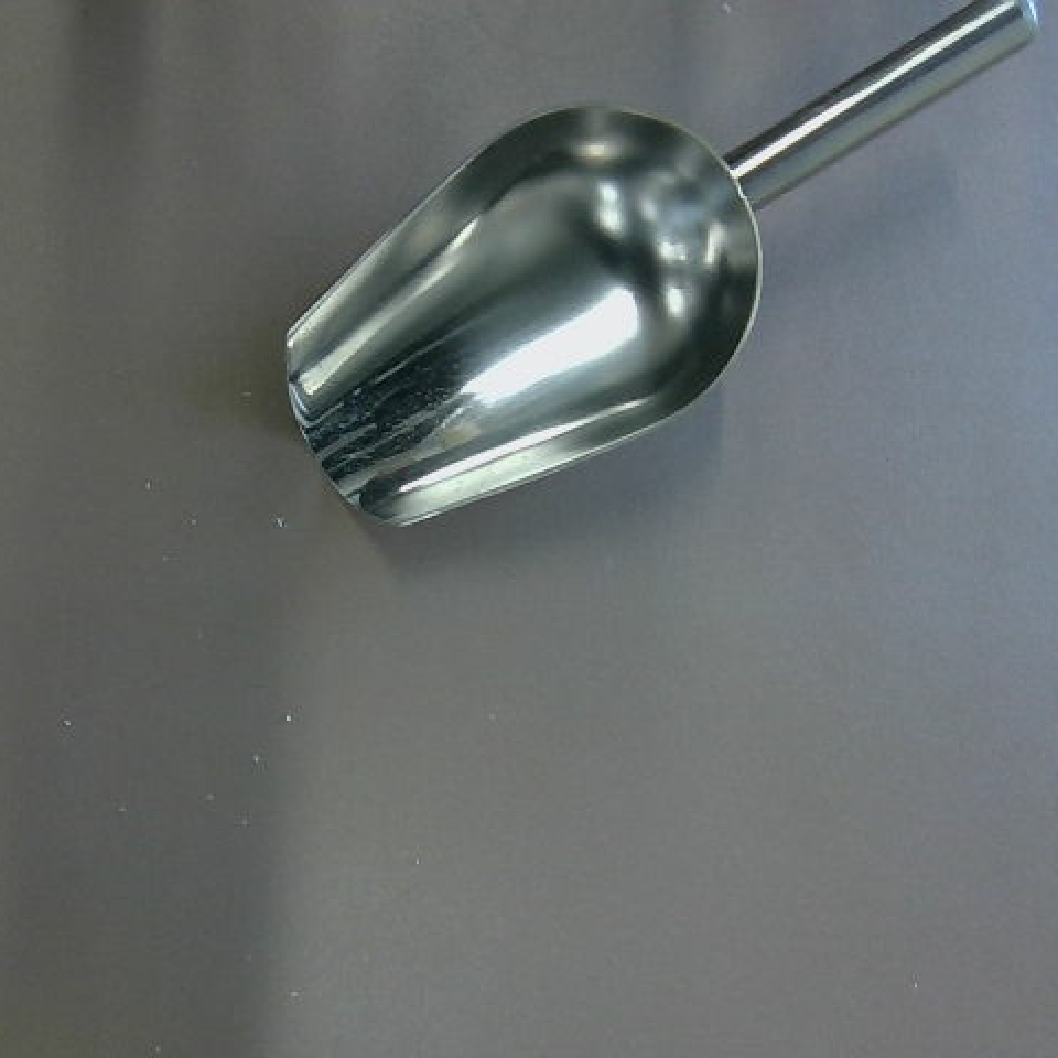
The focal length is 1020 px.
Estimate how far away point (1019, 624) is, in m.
0.333
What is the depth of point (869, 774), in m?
0.330
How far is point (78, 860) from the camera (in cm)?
32.4
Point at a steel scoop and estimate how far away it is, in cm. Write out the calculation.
Pixel: (565, 296)
Endpoints: (582, 109), (748, 329)
Span in pixels = sqrt((748 - 582)^2 + (329 - 109)^2) = 276 px
True span: about 8.0 cm
Distance from the camera = focal length * true span / span in pixels = 1020 * 8.0 / 276 = 29.6 cm
